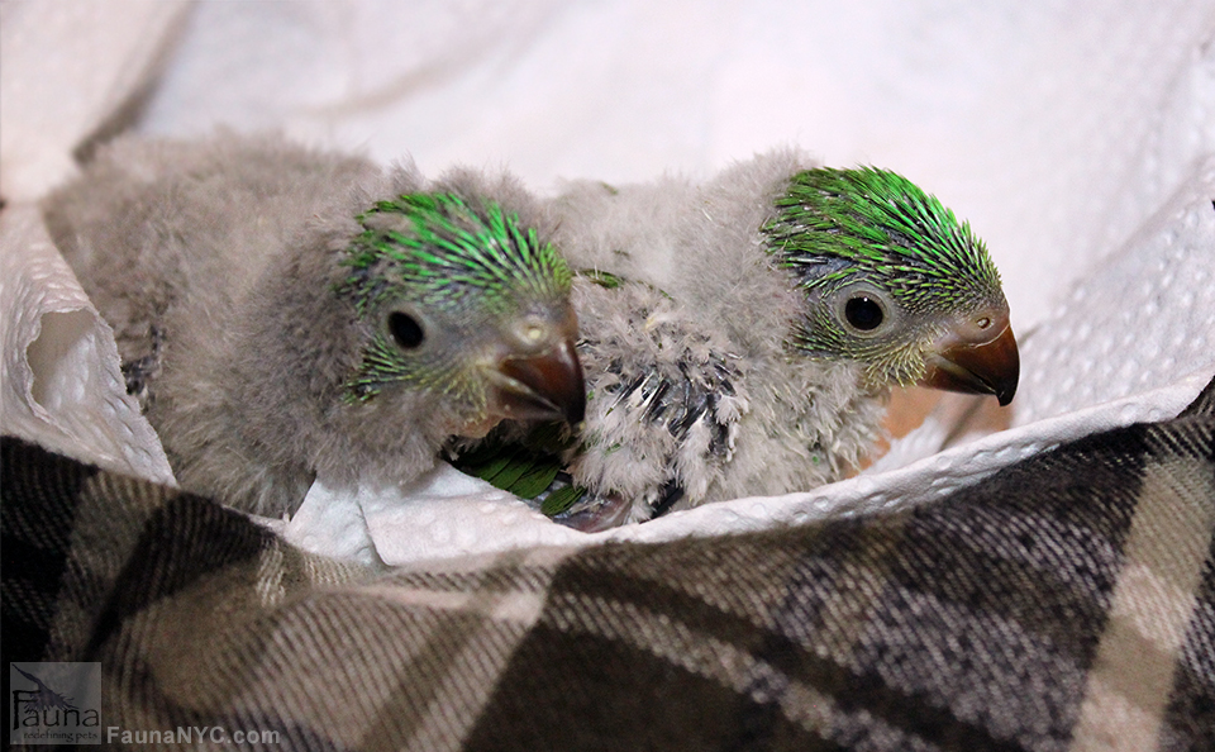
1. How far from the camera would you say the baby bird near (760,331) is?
approximately 16.9 centimetres
